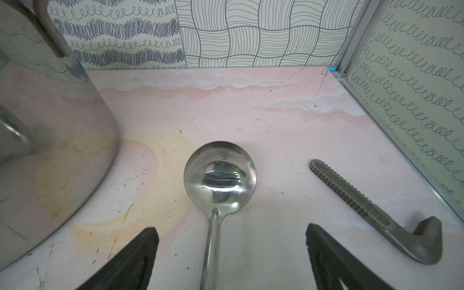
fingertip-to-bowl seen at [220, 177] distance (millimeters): 73
